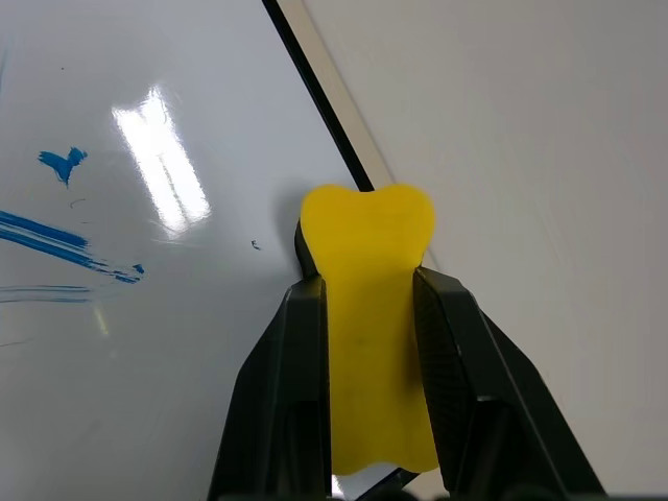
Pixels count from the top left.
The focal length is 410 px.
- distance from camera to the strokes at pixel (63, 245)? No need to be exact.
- 10 cm
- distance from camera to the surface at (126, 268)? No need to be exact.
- 10 cm
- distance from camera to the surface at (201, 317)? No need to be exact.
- 10 cm
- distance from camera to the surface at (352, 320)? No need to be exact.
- 9 cm
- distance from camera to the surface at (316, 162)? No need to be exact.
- 11 cm
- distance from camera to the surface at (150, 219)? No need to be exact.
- 10 cm
